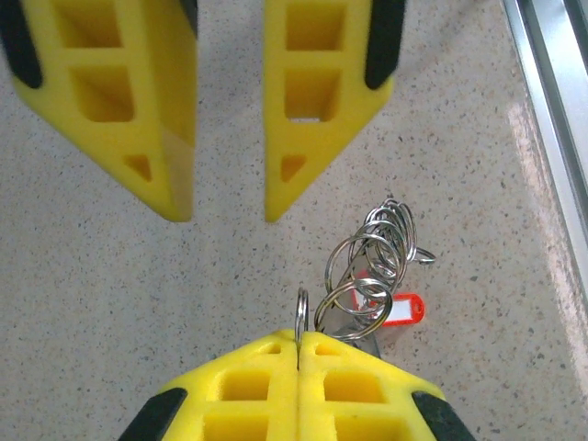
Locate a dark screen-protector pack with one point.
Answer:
No dark screen-protector pack in view, so I can't say.
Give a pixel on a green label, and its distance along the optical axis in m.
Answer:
No green label in view, so I can't say.
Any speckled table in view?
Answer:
yes
